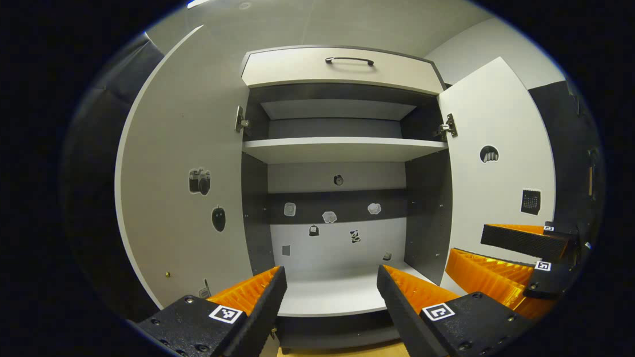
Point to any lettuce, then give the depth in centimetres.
I can't see the lettuce here.

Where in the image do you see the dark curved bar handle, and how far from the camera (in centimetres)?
(371, 63), 31.8 cm

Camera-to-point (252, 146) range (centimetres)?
36.4 cm.

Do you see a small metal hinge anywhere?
Yep.

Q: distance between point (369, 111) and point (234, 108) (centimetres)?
40.6 cm.

